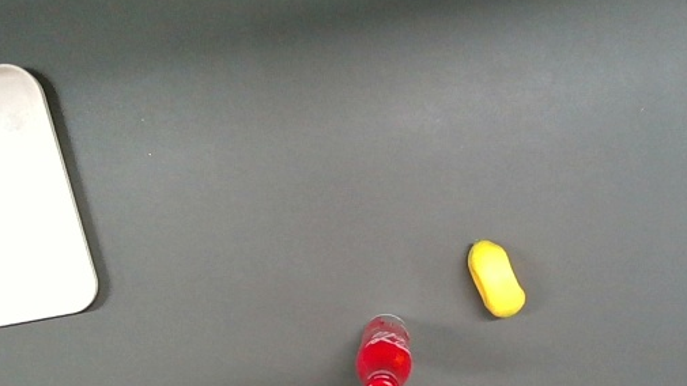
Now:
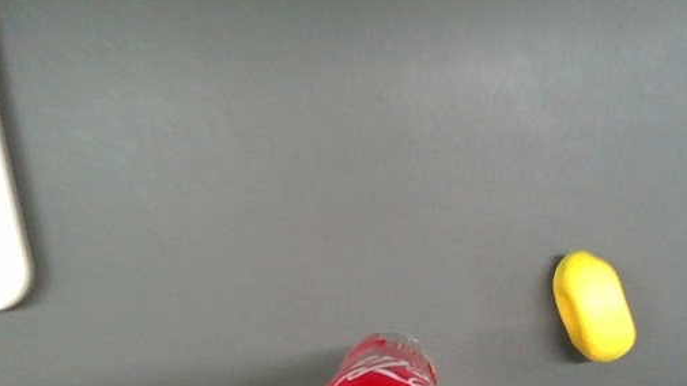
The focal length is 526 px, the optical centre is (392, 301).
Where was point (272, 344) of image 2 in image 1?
[272, 322]
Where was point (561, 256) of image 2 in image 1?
[471, 244]
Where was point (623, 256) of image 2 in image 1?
[518, 241]
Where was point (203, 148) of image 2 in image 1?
[212, 187]
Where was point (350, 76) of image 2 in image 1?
[312, 129]
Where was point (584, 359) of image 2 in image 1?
[492, 316]
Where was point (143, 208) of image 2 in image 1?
[173, 232]
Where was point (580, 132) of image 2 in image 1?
[478, 155]
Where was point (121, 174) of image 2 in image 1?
[156, 209]
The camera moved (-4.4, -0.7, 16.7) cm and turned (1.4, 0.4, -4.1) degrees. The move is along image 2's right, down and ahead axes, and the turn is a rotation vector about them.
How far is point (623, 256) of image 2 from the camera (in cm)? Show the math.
In image 1: (518, 241)
Lens distortion: small
With the camera's turn undone = (518, 241) rotated by (-1.4, -0.4, 4.1) degrees = (517, 263)
Disparity in x = 517 - 623 = -106 px
Pixels from centre = 517 - 392 = 125 px
Depth = (focal length * move right - pixels from centre * move ahead) / disparity = (526 * (-4.4) - 125 * 16.7) / (-106) = (-2314.4 - 2087.5) / (-106) = -4401.9 / (-106) = 41.5 cm
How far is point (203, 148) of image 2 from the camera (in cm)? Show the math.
In image 1: (212, 187)
Lens distortion: small
With the camera's turn undone = (212, 187) rotated by (-1.4, -0.4, 4.1) degrees = (217, 187)
Disparity in y = 187 - 148 = 39 px
Pixels from centre = 187 - 301 = -114 px
Depth = (focal length * move down - pixels from centre * move ahead) / disparity = (526 * (-0.7) - (-114) * 16.7) / 39 = (-368.2 - (-1903.8)) / 39 = 1535.6 / 39 = 39.4 cm
